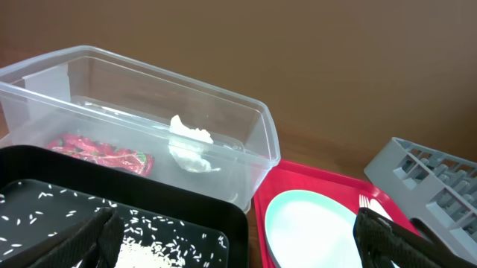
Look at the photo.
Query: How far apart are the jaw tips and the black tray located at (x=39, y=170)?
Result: Around 0.282 m.
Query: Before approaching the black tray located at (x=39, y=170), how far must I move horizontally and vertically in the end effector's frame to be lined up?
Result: 0.224 m left, then 0.082 m down.
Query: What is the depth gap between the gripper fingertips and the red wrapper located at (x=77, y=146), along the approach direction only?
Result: Around 0.197 m.
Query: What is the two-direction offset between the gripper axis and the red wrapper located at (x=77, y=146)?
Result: 0.206 m left, then 0.076 m down.
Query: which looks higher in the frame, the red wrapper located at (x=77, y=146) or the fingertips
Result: The red wrapper located at (x=77, y=146).
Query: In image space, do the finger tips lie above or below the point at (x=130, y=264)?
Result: Above.
